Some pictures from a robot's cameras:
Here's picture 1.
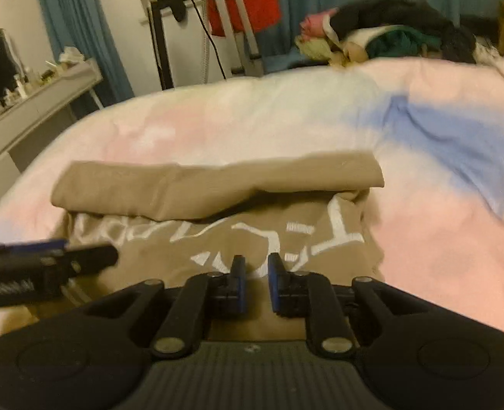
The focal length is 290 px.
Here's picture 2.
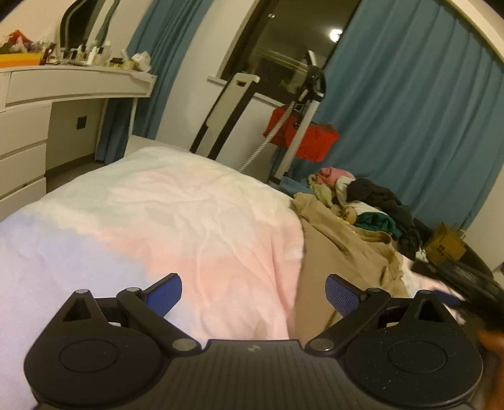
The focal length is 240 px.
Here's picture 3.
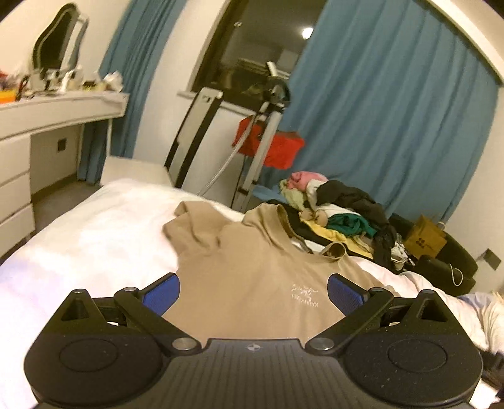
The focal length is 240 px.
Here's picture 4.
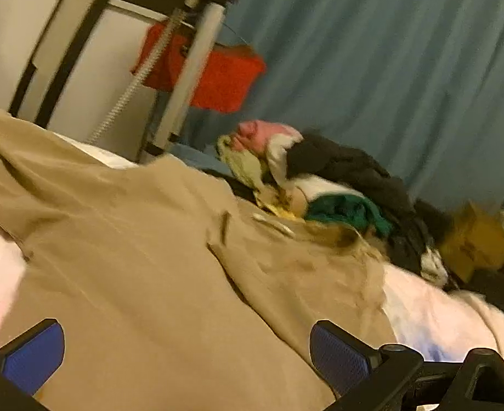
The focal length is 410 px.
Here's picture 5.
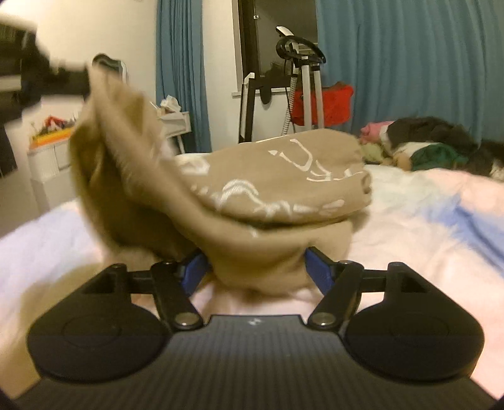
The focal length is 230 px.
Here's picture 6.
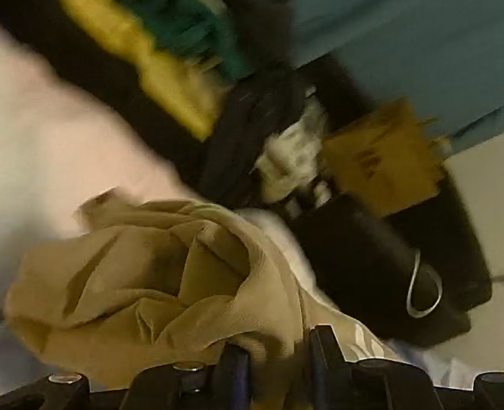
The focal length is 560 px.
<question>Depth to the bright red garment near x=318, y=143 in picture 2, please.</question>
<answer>Roughly 1085 millimeters</answer>
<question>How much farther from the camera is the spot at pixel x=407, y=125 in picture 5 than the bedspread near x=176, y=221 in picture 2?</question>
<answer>563 millimeters</answer>
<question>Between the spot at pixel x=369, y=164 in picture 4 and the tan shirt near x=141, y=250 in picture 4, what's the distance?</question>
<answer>Roughly 1064 millimeters</answer>
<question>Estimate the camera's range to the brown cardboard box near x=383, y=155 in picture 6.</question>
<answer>Roughly 1589 millimeters</answer>
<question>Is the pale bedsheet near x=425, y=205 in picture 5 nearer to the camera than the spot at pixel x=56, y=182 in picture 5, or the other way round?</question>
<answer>The pale bedsheet near x=425, y=205 in picture 5</answer>
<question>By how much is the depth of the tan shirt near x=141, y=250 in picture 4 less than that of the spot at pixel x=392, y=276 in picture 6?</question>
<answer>889 millimeters</answer>
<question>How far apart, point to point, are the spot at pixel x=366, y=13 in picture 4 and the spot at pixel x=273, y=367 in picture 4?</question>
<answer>Roughly 1481 millimeters</answer>
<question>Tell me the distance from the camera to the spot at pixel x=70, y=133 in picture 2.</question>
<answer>Roughly 1153 millimeters</answer>
